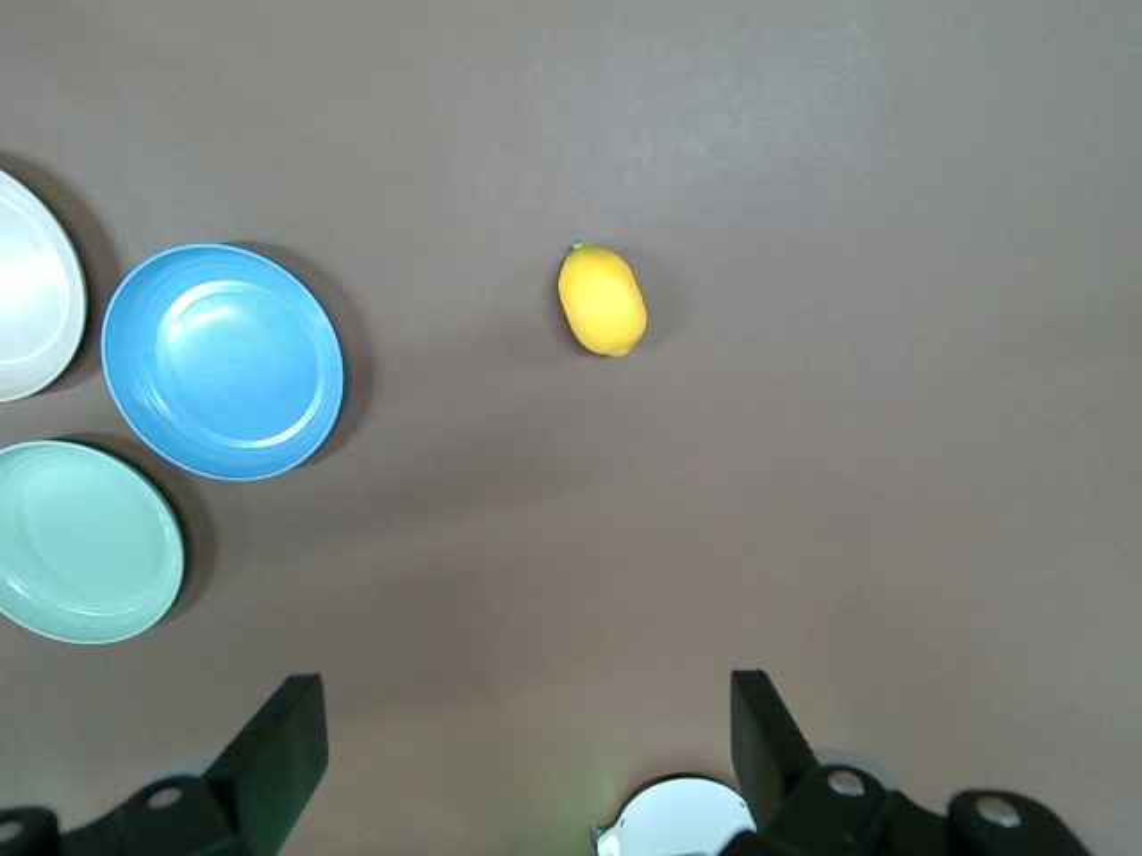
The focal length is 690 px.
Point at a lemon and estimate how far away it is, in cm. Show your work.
Position in the image: (600, 295)
Edges: (578, 242), (623, 353)
Apparent size = √((623 − 578)² + (353 − 242)²) = 120 px
Real size ≈ 9.3 cm
Depth = focal length × real size ÷ apparent size = 690 × 9.3 ÷ 120 = 53.5 cm
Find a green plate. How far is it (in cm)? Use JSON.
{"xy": [90, 534], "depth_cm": 61.9}
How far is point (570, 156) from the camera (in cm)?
53.9
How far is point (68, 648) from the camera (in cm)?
66.7
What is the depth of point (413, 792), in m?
0.708
